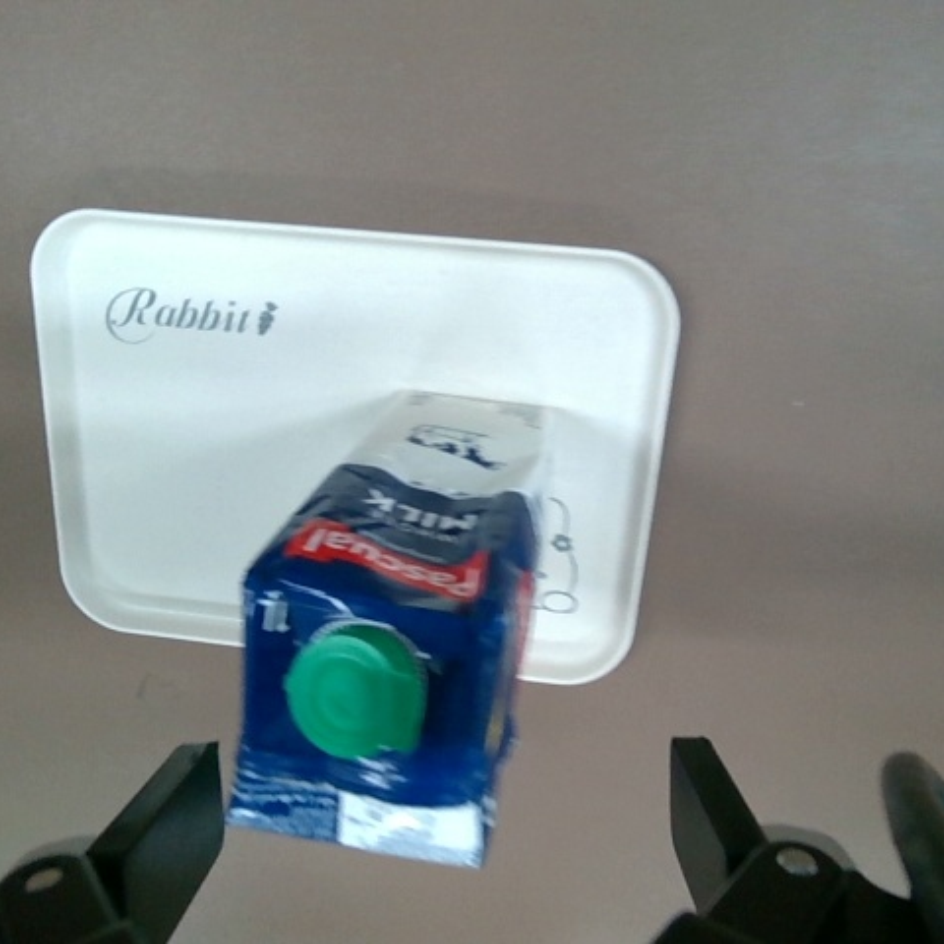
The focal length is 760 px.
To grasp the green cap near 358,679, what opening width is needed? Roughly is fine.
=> 0.03 m
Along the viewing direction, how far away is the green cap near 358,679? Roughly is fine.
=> 0.18 m
